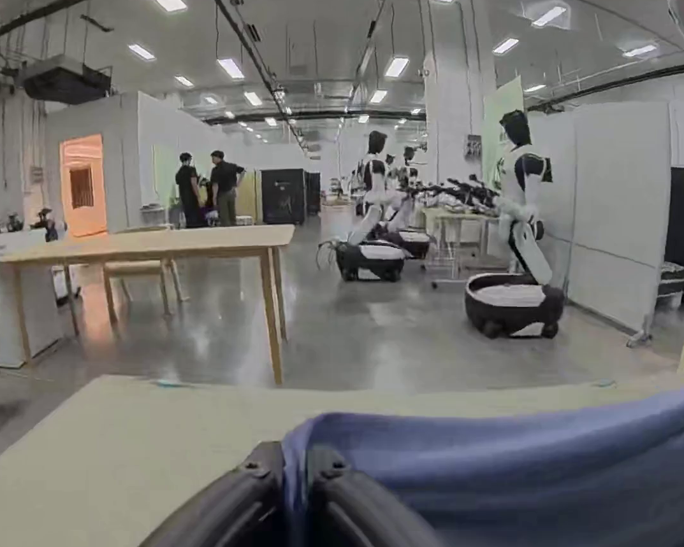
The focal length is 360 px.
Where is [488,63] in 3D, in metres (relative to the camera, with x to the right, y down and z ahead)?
(2.435, -3.346, 4.947)

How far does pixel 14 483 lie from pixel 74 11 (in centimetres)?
805.6

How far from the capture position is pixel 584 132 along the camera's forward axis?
253.7 centimetres

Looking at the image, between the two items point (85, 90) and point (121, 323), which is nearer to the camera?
point (121, 323)

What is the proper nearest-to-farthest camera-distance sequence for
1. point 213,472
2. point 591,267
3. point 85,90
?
point 213,472, point 591,267, point 85,90

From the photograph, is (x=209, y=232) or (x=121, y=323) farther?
(x=121, y=323)

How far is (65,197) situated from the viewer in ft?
18.802

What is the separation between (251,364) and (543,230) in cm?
214.5

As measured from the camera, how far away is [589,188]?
2.587 meters

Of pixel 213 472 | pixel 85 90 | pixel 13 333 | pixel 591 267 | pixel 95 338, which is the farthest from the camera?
pixel 85 90

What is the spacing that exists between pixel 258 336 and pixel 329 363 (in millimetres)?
621

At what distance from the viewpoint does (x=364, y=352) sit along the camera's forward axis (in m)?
2.170

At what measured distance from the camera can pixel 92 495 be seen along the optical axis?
0.469m

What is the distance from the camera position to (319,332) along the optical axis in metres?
2.458

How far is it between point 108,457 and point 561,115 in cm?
380.6

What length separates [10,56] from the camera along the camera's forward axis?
3.775 meters

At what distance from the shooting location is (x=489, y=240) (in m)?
4.532

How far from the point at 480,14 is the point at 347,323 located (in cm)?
553.0

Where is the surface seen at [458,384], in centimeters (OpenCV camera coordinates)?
(61.4, 56.6, 176.7)

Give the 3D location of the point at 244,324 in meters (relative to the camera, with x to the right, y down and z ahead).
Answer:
(-0.717, 0.378, 2.587)

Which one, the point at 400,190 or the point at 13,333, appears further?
the point at 400,190

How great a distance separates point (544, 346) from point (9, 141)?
28.078ft

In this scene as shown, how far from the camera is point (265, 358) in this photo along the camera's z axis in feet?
6.726
